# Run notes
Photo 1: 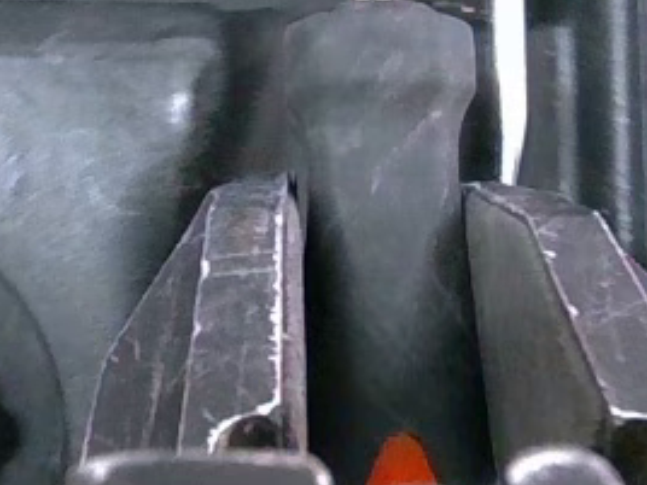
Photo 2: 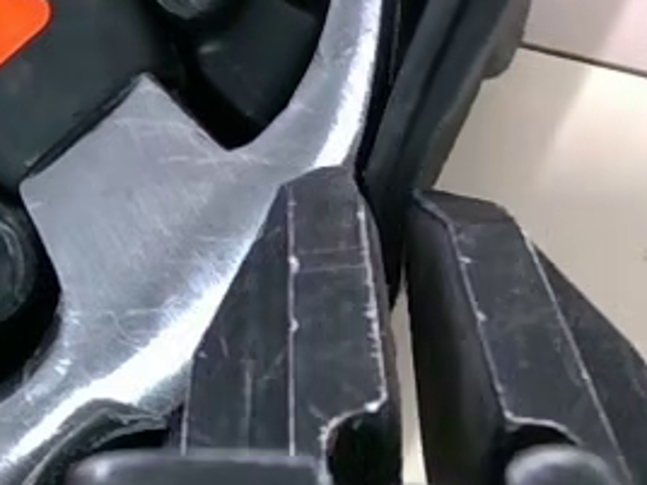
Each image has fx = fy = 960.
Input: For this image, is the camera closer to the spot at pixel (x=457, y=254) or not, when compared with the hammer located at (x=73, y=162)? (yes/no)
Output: Yes.
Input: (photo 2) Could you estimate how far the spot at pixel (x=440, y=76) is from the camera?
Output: 10.1 cm.
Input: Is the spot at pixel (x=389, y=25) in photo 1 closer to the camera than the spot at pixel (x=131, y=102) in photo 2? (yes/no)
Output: Yes.
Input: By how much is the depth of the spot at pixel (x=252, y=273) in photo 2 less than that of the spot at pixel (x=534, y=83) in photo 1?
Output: 4.3 cm.
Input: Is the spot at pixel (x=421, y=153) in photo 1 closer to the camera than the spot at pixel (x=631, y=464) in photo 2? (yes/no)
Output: No.
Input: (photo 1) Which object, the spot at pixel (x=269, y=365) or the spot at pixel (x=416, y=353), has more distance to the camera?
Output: The spot at pixel (x=416, y=353).
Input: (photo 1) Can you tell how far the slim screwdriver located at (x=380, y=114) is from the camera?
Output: 9.2 cm.
